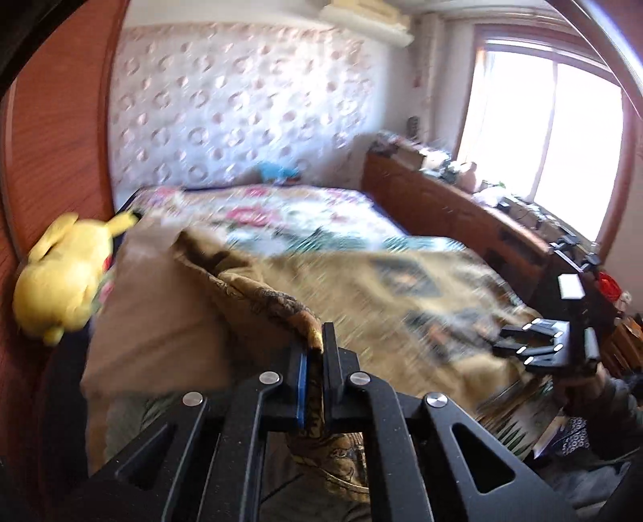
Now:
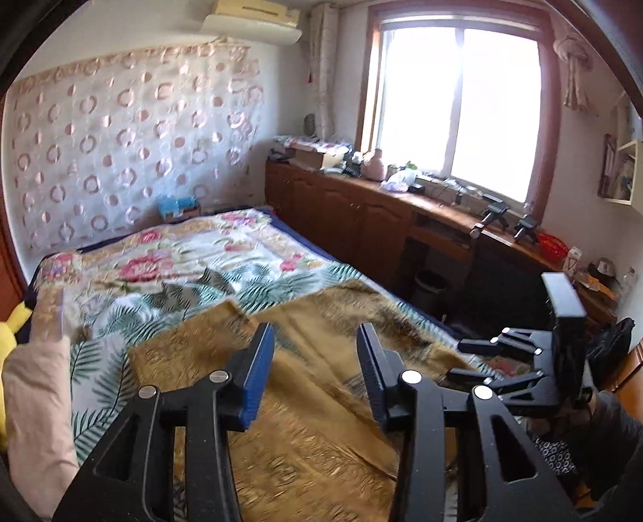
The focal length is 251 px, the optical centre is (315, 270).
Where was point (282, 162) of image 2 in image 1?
[383, 155]
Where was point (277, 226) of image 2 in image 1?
[378, 210]
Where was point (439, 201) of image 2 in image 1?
[521, 223]
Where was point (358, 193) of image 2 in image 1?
[452, 199]
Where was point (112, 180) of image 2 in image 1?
[219, 137]
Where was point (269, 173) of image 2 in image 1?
[369, 163]
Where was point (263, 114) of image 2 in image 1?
[371, 107]
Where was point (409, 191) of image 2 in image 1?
[496, 207]
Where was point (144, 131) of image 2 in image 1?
[257, 99]
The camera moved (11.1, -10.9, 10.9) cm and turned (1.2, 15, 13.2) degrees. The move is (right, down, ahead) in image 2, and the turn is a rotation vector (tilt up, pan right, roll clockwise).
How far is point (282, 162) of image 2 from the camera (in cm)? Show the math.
Same point in image 1: (383, 155)
Lens distortion: too large to triangulate
Estimated depth ≈ 195.0 cm
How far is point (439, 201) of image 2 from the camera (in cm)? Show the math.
Same point in image 1: (521, 223)
Lens distortion: too large to triangulate
Estimated depth ≈ 136.3 cm
